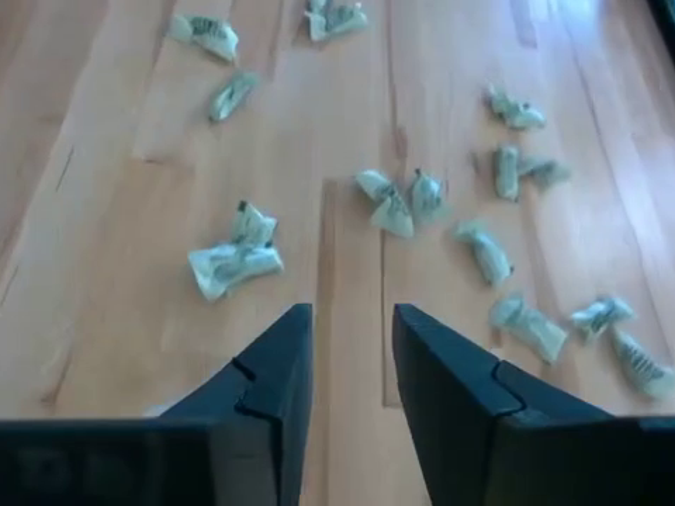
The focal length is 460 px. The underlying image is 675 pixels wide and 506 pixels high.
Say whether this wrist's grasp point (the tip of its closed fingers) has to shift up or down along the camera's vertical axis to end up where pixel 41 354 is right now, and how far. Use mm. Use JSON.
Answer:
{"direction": "down", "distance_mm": 35}

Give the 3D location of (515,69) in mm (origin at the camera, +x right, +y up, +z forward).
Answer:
(172, 178, 448)

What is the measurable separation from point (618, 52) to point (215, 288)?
51.9 cm

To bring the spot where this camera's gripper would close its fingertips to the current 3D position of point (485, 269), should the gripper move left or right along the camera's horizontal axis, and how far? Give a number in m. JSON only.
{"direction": "right", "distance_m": 0.099}

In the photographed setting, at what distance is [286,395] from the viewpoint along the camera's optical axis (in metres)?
0.064

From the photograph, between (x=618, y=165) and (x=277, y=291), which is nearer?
(x=277, y=291)

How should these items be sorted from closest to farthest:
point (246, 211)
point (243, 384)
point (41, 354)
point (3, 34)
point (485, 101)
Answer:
point (243, 384) < point (41, 354) < point (246, 211) < point (3, 34) < point (485, 101)

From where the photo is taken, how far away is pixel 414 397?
94mm

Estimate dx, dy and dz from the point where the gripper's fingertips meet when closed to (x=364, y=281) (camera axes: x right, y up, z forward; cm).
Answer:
(1.2, -0.1, 19.4)

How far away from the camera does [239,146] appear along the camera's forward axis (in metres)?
0.320

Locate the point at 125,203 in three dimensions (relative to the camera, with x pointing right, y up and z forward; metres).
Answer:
(-0.132, 0.031, 0.279)

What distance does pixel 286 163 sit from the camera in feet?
1.068

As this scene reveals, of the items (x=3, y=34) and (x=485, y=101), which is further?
(x=485, y=101)

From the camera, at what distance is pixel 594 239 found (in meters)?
0.379

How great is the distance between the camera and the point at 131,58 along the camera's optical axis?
1.069 feet

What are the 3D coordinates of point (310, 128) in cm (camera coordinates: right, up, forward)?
(-2.1, 9.4, 34.5)

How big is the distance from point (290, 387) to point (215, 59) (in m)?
0.339

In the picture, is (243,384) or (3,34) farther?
(3,34)

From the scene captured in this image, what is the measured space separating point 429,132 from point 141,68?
227 mm

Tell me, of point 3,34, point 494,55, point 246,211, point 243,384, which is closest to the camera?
point 243,384

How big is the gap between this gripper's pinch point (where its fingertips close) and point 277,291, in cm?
17.9

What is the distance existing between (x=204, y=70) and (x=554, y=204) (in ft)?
0.981

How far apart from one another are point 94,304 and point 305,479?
0.150 m

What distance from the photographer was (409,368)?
9.7 centimetres

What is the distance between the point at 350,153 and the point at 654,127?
340 millimetres

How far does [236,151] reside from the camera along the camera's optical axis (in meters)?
0.319

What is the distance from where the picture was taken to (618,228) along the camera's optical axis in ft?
1.288
